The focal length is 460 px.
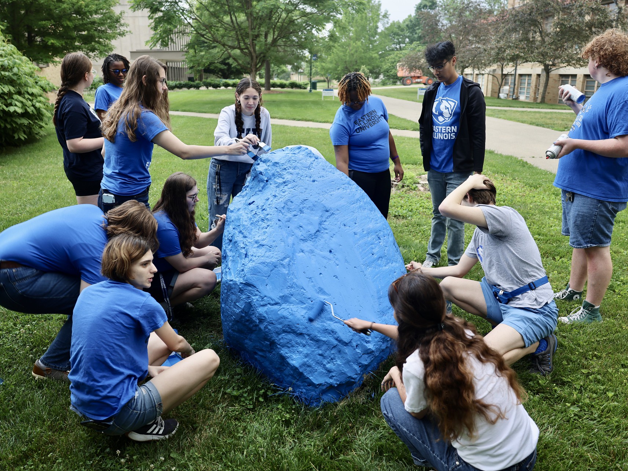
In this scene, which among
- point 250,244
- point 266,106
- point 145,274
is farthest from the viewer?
point 266,106

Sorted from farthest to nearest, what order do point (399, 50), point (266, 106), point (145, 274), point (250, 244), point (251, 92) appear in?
1. point (399, 50)
2. point (266, 106)
3. point (251, 92)
4. point (250, 244)
5. point (145, 274)

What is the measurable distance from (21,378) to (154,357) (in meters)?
0.98

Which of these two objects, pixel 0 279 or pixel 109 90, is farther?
pixel 109 90

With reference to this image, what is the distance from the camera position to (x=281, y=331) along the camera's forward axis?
2828mm

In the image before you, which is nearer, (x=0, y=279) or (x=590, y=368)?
(x=0, y=279)

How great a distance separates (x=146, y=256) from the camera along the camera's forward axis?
245 centimetres

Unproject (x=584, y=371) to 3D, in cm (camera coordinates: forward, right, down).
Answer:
(320, 184, 92)

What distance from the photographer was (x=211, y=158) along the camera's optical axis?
14.0 ft

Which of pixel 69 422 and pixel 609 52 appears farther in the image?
pixel 609 52

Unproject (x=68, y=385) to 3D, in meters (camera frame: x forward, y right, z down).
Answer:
(2.99, -1.60, 0.98)

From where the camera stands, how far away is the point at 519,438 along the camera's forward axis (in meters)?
2.06

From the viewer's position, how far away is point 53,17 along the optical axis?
17.4 metres

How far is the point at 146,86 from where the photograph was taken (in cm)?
326

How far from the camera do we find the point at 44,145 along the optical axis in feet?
36.8

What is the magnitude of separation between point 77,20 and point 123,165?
59.9 feet

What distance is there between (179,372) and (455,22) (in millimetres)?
38236

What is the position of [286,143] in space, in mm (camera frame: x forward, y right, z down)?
(11260, -669, -2236)

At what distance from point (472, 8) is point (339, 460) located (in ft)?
122

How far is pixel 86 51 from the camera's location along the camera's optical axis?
1971 cm

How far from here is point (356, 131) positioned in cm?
450

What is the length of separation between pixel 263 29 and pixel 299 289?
2192 centimetres

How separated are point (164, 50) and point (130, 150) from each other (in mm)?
49084
